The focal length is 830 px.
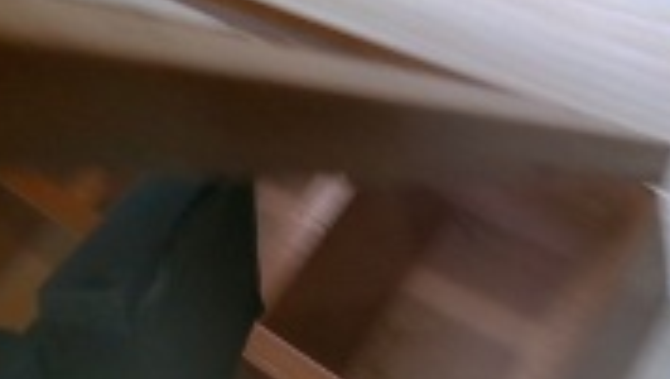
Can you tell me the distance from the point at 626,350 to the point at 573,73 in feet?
0.303

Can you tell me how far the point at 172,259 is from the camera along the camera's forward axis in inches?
3.00

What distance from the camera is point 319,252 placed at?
0.190 m

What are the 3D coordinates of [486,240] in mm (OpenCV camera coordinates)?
(41, 14, 221)

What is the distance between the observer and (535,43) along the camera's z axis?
0.825ft

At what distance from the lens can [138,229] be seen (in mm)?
80

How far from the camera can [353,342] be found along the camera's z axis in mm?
214

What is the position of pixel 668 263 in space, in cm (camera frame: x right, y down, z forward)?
(7.6, 1.7, 18.2)

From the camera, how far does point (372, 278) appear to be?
21.0 centimetres

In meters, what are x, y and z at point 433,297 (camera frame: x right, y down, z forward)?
(0.027, 0.028, 0.219)

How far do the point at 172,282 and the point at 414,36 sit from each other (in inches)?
8.28

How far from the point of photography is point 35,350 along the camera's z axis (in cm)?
7.0

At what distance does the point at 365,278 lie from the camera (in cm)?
20.7

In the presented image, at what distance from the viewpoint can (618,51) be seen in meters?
0.238

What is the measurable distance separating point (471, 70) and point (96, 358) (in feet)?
0.661
